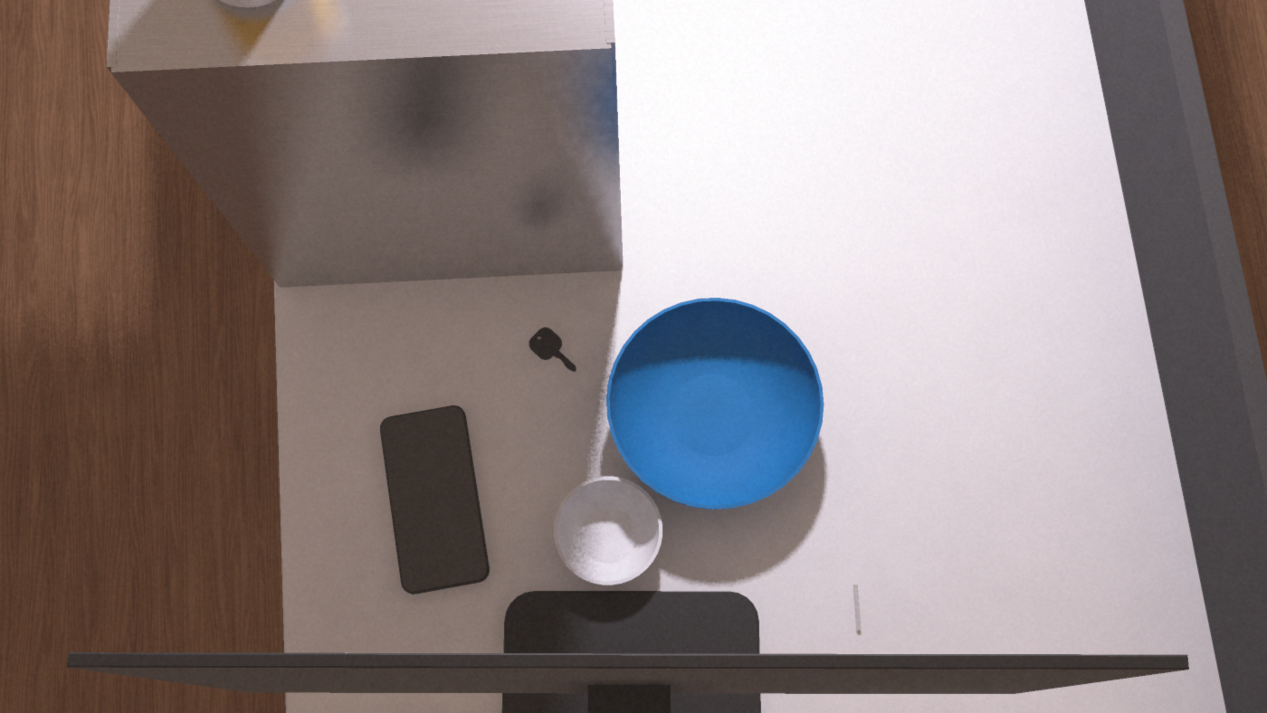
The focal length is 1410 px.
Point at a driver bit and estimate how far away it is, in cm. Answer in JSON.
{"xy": [857, 607], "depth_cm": 122.7}
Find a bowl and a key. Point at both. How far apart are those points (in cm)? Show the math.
Bowl: at (715, 403), depth ≈ 127.5 cm
Key: at (549, 346), depth ≈ 129.1 cm
Gap in the image plane ≈ 15.9 cm
Depth gap = 129.1 − 127.5 = 1.6 cm
Straight-line distance = √(gap in the image plane² + depth gap²) = √(15.9² + 1.6²) = 16.0 cm
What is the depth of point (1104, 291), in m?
1.306
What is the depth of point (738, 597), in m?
1.223
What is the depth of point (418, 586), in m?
1.229
